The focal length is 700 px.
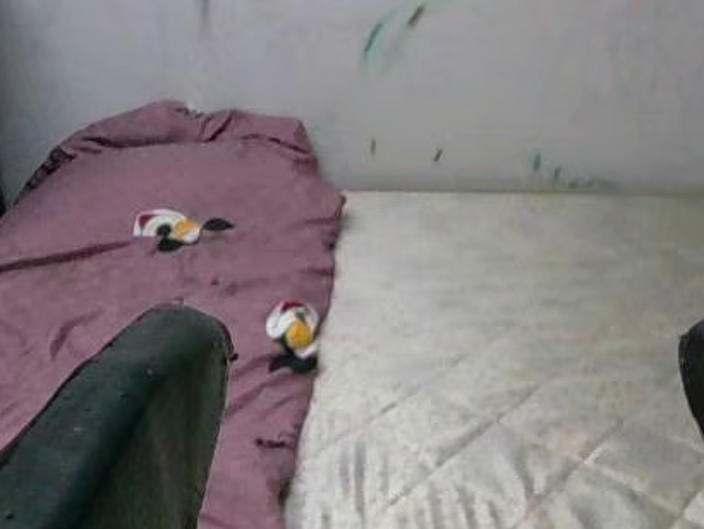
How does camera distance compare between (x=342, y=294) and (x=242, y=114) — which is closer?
(x=342, y=294)

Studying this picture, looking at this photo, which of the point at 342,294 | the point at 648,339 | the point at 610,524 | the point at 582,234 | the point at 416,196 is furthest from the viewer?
the point at 416,196

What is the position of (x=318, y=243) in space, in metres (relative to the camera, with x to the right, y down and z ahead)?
(-0.045, -0.029, 0.984)

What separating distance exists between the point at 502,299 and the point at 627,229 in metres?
0.34

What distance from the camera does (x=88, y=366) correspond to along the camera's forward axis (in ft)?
0.25

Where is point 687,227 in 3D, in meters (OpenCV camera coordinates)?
(0.552, -0.061, 1.115)

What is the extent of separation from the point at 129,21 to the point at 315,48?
296 millimetres

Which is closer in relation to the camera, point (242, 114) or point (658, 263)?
point (658, 263)

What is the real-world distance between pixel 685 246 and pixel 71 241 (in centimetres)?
88.8

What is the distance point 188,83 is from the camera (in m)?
1.20

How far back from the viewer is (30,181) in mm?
1180

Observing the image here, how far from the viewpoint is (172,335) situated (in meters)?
0.08

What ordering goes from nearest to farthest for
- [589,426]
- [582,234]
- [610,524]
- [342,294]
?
1. [610,524]
2. [589,426]
3. [342,294]
4. [582,234]

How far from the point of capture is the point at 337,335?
2.723 ft

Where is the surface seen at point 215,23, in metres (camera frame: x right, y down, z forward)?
(-0.218, -0.388, 1.163)

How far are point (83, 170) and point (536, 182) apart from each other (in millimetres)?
763

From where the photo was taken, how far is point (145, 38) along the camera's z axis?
1.17 m

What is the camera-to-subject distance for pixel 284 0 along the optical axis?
1.15m

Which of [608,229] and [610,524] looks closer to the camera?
[610,524]

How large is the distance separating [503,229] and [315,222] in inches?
12.04

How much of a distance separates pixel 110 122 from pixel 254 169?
269mm

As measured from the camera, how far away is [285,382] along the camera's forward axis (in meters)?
0.72

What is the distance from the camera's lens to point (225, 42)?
3.853 feet
